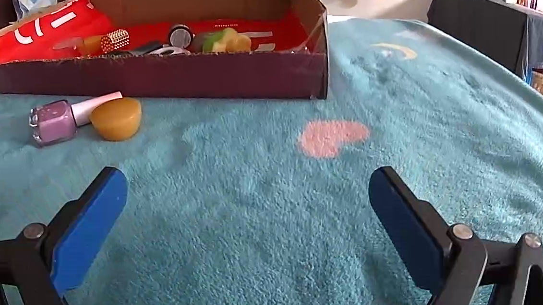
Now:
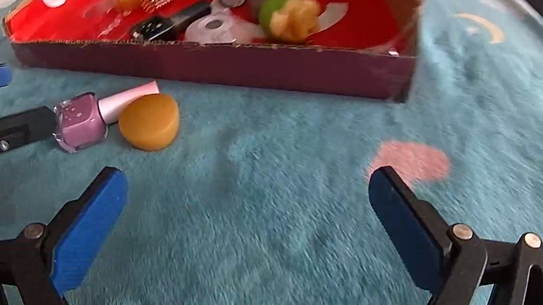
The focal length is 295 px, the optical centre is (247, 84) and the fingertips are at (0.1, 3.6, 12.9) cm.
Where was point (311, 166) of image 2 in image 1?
[252, 139]
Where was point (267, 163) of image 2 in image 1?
[215, 141]
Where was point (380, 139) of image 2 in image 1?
[307, 120]
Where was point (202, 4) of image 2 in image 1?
[155, 43]
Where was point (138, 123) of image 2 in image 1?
[105, 118]
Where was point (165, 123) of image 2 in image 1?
[129, 117]
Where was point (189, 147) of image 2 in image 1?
[150, 136]
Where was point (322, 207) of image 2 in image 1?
[264, 163]
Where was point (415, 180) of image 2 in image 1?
[340, 142]
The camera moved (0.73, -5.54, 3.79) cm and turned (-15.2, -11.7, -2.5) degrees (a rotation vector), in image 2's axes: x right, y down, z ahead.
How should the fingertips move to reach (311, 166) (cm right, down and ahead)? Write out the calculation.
Same point in image 1: (252, 139)
Lens distortion: small
With the camera's turn undone = (252, 139) rotated by (15.2, 11.7, 2.5) degrees = (312, 62)
Parallax in y = 62 - 166 = -104 px
Pixels from centre = 62 - 84 = -22 px
Depth = (focal length · move down - pixels from centre · move ahead) / parallax = (295 · (-5.54) - (-22) · 3.79) / (-104) = (-1634.3 - (-83.38)) / (-104) = -1550.92 / (-104) = 14.9 cm
Right of the camera ≈ 3.4 cm
Down from the camera ≈ 4.3 cm
Offset = (right, down, depth) - fingertips = (3.4, 4.3, 14.9) - (0.1, 3.6, 12.9) = (3.3, 0.7, 2.0) cm
If I closed now, would that point be between the fingertips? no
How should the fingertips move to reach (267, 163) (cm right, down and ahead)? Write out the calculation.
Same point in image 1: (215, 141)
Lens distortion: small
With the camera's turn undone = (215, 141) rotated by (15.2, 11.7, 2.5) degrees = (275, 62)
Parallax in y = 62 - 163 = -101 px
Pixels from centre = 62 - 84 = -22 px
Depth = (focal length · move down - pixels from centre · move ahead) / parallax = (295 · (-5.54) - (-22) · 3.79) / (-101) = (-1634.3 - (-83.38)) / (-101) = -1550.92 / (-101) = 15.4 cm
Right of the camera = (x - centre x) · depth / focal length = (267 - 247) · 15.4 / 295 = 1.0 cm
Down from the camera = (y - centre y) · depth / focal length = (163 - 84) · 15.4 / 295 = 4.1 cm
Offset = (right, down, depth) - fingertips = (1.0, 4.1, 15.4) - (0.1, 3.6, 12.9) = (0.9, 0.5, 2.5) cm
If I closed now, would that point be between the fingertips? no
